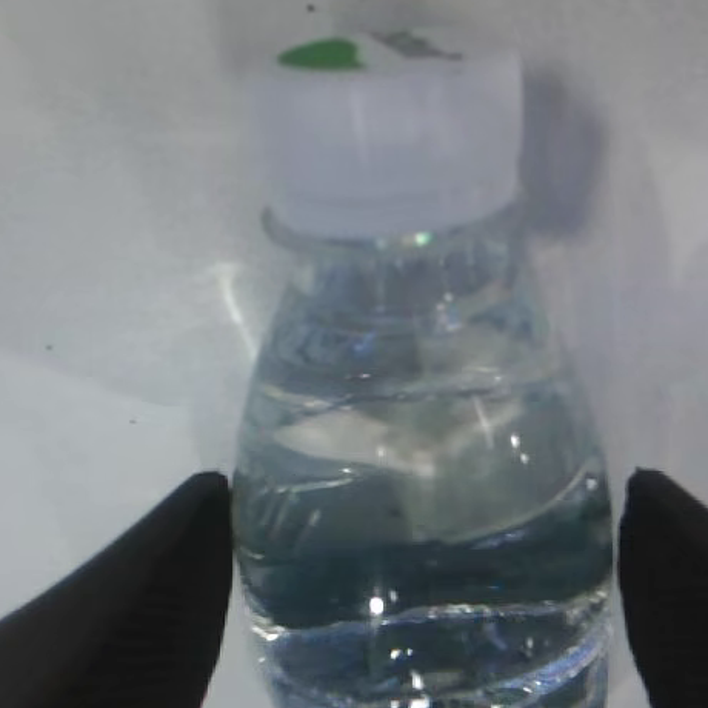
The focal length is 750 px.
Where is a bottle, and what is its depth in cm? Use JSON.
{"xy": [424, 502], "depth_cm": 11.1}
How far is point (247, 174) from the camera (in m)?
0.122
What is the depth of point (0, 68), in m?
0.116
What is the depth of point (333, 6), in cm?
11.0
